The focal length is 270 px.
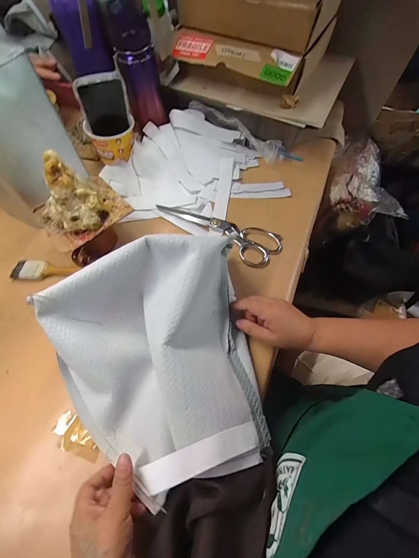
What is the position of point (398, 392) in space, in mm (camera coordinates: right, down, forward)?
(151, 91, 219)

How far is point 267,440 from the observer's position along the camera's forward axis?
316 mm

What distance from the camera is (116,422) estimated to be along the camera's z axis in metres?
0.33

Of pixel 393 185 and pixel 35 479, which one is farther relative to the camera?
pixel 393 185

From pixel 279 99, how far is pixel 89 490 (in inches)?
26.58

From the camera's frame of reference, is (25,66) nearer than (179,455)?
No

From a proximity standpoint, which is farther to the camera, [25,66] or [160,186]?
[160,186]

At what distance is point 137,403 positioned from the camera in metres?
0.34

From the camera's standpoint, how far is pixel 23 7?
57.7cm

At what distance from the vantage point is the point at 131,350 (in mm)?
357

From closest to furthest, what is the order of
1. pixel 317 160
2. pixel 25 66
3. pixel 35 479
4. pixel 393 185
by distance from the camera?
1. pixel 35 479
2. pixel 25 66
3. pixel 317 160
4. pixel 393 185

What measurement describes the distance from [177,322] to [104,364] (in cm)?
11.0

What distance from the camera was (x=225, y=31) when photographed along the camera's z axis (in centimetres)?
53.1

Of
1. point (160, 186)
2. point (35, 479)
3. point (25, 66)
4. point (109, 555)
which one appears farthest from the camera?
point (160, 186)

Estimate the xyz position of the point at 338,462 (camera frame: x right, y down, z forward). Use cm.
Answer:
(10.0, 14.3, 21.2)

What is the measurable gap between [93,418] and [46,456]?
8.4 cm

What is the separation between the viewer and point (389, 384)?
0.752 ft

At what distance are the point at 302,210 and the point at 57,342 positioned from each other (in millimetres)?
471

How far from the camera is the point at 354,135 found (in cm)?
71.5

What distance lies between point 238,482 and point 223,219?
391mm

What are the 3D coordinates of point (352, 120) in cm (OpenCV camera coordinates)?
(38.6, -42.7, 73.8)

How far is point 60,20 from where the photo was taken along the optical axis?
52.4cm

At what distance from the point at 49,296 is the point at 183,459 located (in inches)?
9.22
